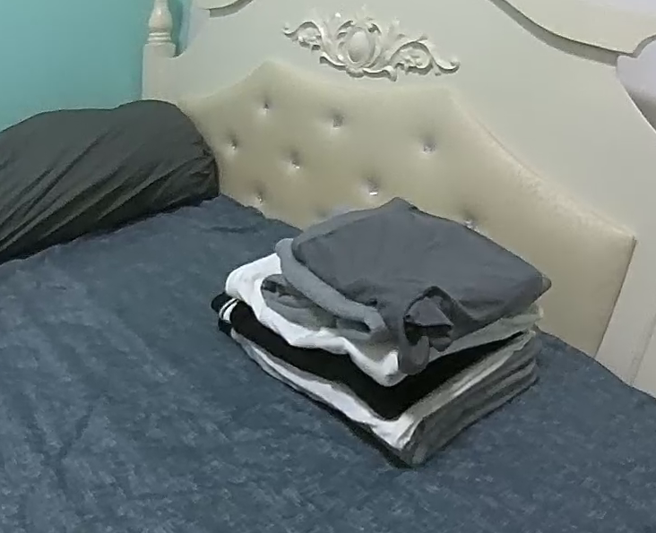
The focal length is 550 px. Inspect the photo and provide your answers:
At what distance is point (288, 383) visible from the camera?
2.233ft

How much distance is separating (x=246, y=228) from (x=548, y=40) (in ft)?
2.187

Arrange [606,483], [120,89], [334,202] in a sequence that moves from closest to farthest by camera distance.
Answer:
[606,483] < [334,202] < [120,89]

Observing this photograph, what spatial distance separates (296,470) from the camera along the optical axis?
0.552 meters

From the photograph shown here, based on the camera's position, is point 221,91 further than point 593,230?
Yes

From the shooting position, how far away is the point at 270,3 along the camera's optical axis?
3.407ft

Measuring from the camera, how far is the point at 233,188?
1.221 metres

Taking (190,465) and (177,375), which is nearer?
(190,465)

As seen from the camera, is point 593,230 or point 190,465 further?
point 593,230

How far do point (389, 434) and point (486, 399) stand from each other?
151 mm

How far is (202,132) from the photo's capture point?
1252 millimetres

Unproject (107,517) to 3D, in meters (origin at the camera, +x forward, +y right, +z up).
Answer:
(0.472, -0.220, -0.234)

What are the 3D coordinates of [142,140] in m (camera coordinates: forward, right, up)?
(1.124, -0.389, 0.280)

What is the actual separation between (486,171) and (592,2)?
0.305m

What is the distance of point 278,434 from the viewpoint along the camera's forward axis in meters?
0.604

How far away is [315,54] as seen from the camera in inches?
38.97

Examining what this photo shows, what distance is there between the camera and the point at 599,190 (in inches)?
27.50

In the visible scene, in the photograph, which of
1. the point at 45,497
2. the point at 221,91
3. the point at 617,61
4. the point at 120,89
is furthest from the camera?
the point at 120,89

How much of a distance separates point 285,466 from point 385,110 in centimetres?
60.1

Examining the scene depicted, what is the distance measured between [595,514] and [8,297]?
0.927 metres

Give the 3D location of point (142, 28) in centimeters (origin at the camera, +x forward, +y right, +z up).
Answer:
(133.4, -48.5, 65.3)

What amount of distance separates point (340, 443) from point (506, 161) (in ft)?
1.538

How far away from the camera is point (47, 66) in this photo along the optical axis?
1.195 meters
